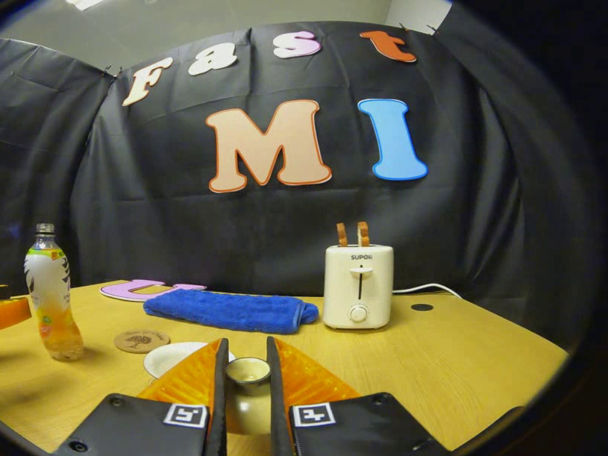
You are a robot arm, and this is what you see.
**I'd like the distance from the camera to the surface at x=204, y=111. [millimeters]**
777mm

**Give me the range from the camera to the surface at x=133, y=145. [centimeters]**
84.5cm

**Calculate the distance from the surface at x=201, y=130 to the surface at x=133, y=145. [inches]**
16.3in

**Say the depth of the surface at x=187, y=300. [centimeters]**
48.4cm

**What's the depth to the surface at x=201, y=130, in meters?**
0.777m

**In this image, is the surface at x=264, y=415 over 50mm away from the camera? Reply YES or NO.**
YES

